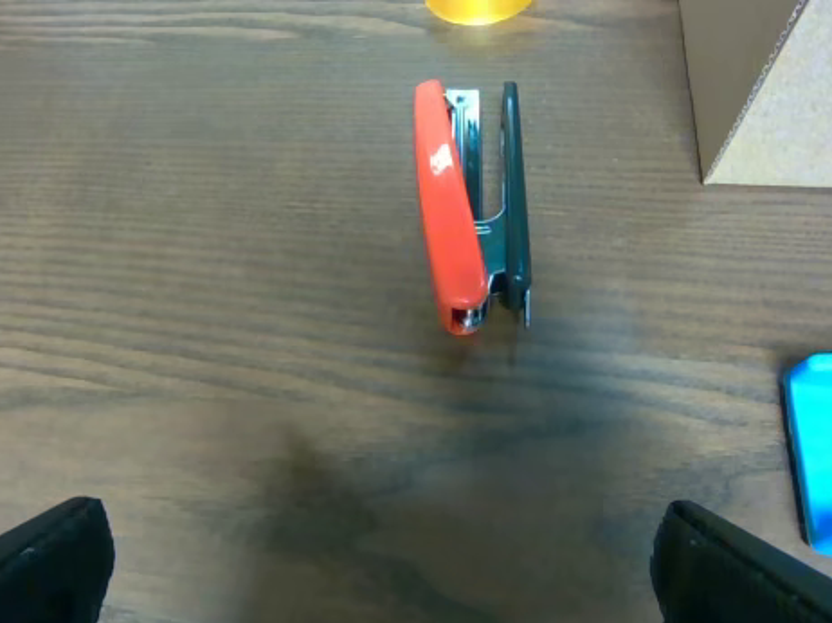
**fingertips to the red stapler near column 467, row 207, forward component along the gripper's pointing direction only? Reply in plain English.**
About 117mm, forward only.

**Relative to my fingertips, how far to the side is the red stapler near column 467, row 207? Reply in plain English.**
30mm right or so.

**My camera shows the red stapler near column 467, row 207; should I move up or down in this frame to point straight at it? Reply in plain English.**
Looks like up.

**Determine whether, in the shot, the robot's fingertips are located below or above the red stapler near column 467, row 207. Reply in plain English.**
The robot's fingertips appear below the red stapler near column 467, row 207 in the shot.

